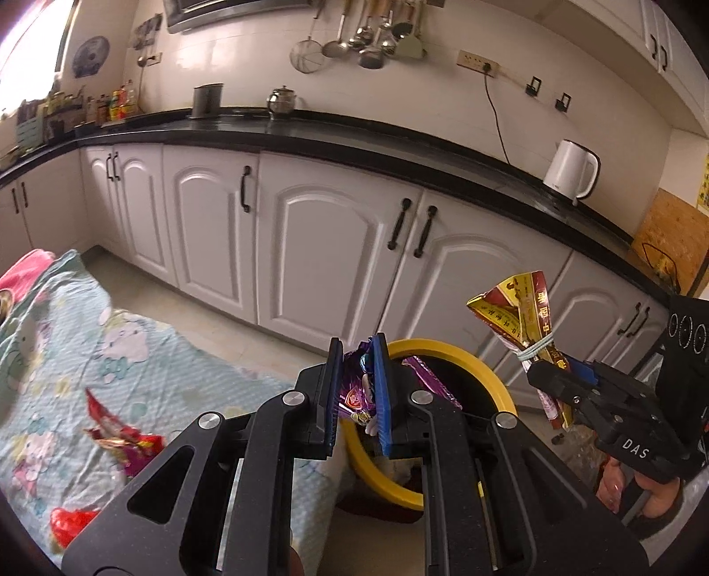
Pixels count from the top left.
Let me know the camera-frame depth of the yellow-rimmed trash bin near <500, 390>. The yellow-rimmed trash bin near <500, 390> appears at a camera distance of 14.6 inches.
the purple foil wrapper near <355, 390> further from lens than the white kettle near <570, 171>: no
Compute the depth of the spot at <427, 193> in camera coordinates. The camera sees the spot at <427, 193> at a depth of 21.1 inches.
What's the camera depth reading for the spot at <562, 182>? From the viewpoint of this photo, the spot at <562, 182> is 27.8 inches away.
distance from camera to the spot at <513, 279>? The depth of the spot at <513, 279> is 6.2 inches.
